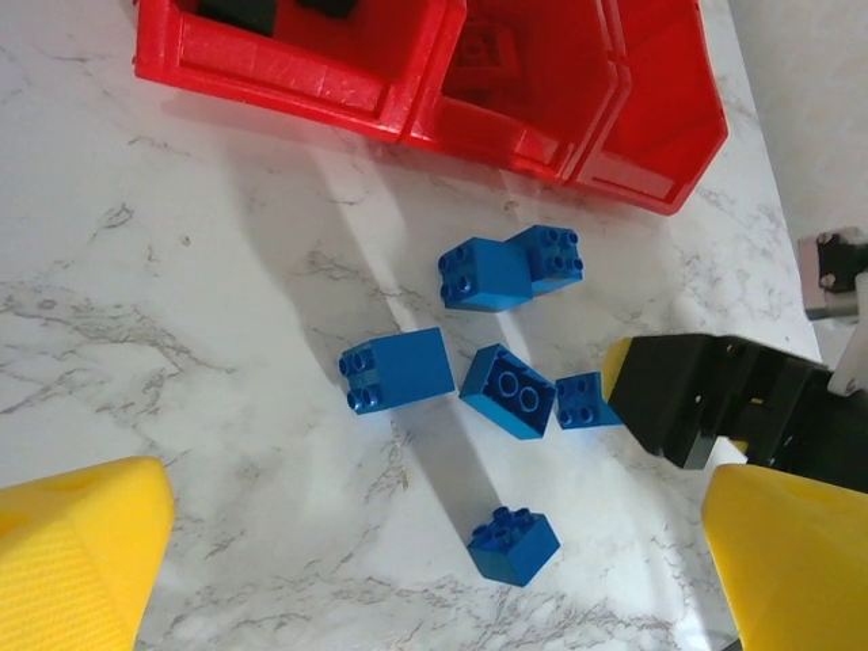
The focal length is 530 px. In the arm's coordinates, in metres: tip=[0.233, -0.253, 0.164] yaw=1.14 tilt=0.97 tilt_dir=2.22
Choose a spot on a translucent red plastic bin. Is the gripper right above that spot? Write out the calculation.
Translucent red plastic bin: at (592, 95)
Where the gripper would land: (225, 483)
Gap right in the picture ~ 0.163 m
Gap up in the picture ~ 0.220 m
Picture right, in the arm's axes = (cos(yaw), sin(yaw)) = (cos(1.14), sin(1.14)) = (0.418, 0.909)
Picture up, in the arm's axes = (-sin(yaw), cos(yaw)) = (-0.909, 0.418)
Move = gap right * picture right + gap up * picture up = 0.163 * (0.418, 0.909) + 0.220 * (-0.909, 0.418) = (-0.132, 0.240) m
New position = tip + move = (0.233, -0.253) + (-0.132, 0.240) = (0.101, -0.013) m
Length of the move = sqrt((-0.132)**2 + 0.240**2) = 0.274 m
Lined up (within 0.02 m)? 0.274 >= 0.02, so no
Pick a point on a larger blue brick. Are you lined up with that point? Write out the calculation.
Larger blue brick: at (399, 369)
Where the gripper would land: (225, 483)
Gap right in the picture ~ 0.062 m
Gap up in the picture ~ 0.050 m
Picture right, in the arm's axes = (cos(yaw), sin(yaw)) = (cos(1.14), sin(1.14)) = (0.418, 0.909)
Picture up, in the arm's axes = (-sin(yaw), cos(yaw)) = (-0.909, 0.418)
Move = gap right * picture right + gap up * picture up = 0.062 * (0.418, 0.909) + 0.050 * (-0.909, 0.418) = (-0.020, 0.077) m
New position = tip + move = (0.233, -0.253) + (-0.020, 0.077) = (0.213, -0.176) m
Length of the move = sqrt((-0.020)**2 + 0.077**2) = 0.080 m
Lined up (within 0.02 m)? 0.080 >= 0.02, so no
